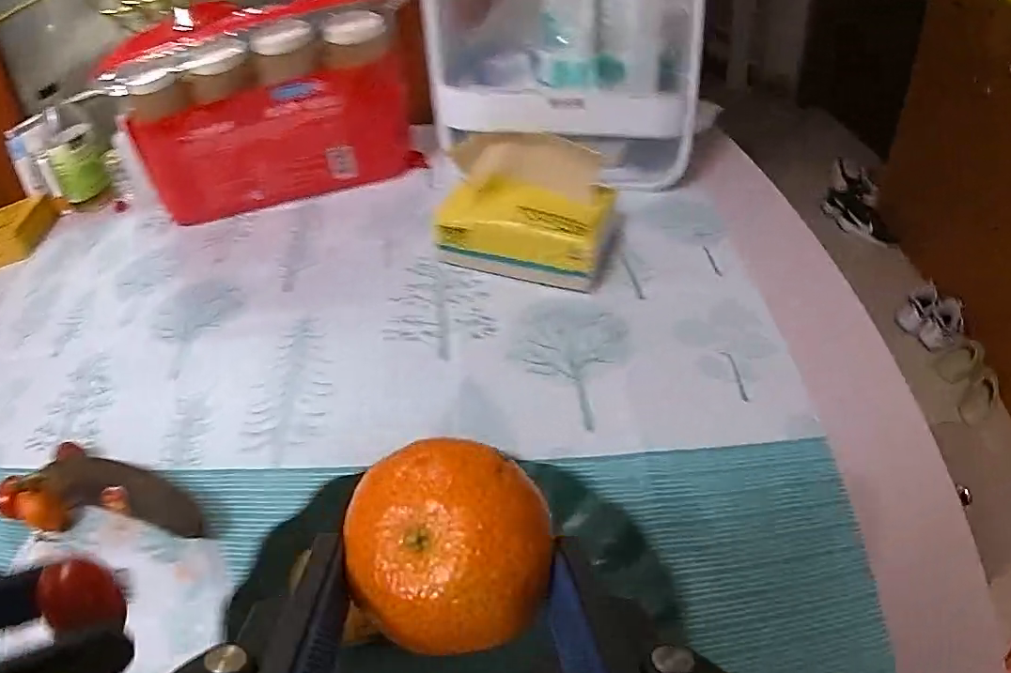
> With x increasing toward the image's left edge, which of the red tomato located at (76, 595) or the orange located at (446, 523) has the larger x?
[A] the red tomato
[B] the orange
A
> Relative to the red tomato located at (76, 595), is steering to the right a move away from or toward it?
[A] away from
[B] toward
A
